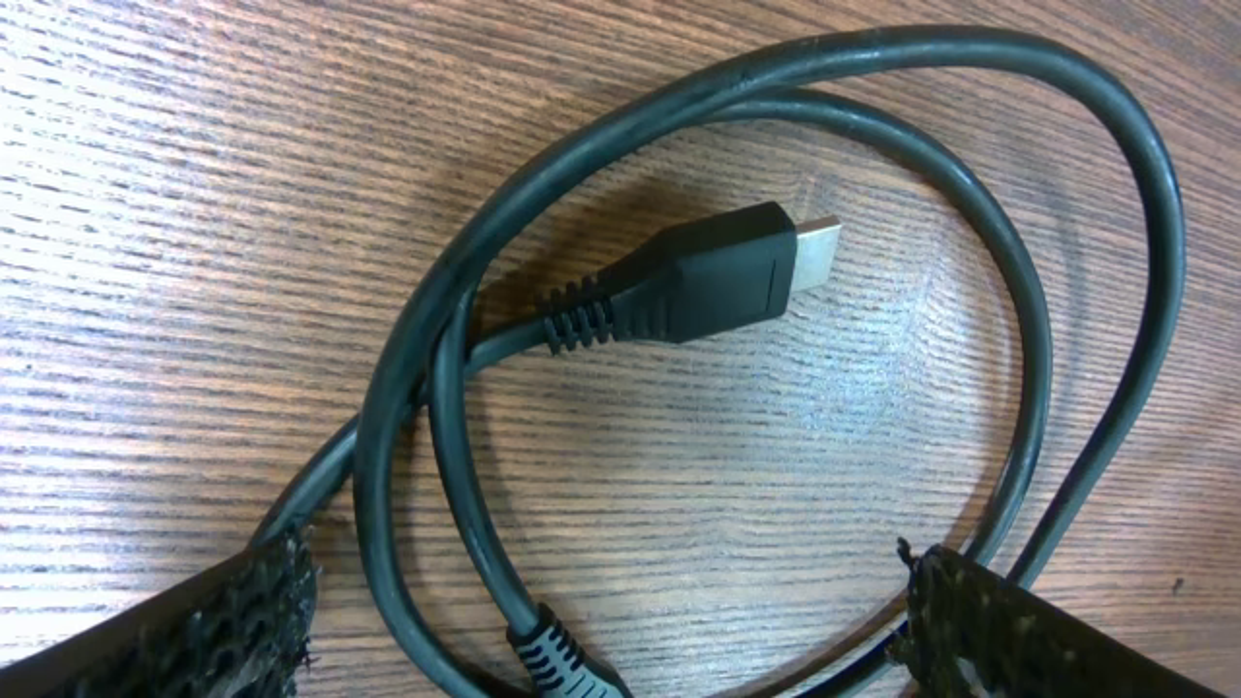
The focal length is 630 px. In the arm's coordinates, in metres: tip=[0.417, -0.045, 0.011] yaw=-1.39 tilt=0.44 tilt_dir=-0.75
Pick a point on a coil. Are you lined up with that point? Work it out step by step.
Coil: at (1166, 253)
Spot straight below the gripper: (570, 507)
Error right in the image ≈ 0.139 m
Error up in the image ≈ 0.047 m
Image right, in the arm's axes = (cos(yaw), sin(yaw)) = (cos(-1.39), sin(-1.39)) = (0.180, -0.984)
Image up, in the arm's axes = (-sin(yaw), cos(yaw)) = (0.984, 0.180)
Move = error right × image right + error up × image up = 0.139 × (0.180, -0.984) + 0.047 × (0.984, 0.180) = (0.071, -0.128) m
Target = tip + move = (0.417, -0.045) + (0.071, -0.128) = (0.488, -0.173) m
Distance to move = √(0.071² + (-0.128)²) = 0.146 m
Lined up (within 0.02 m)? 0.146 ≥ 0.02, so no
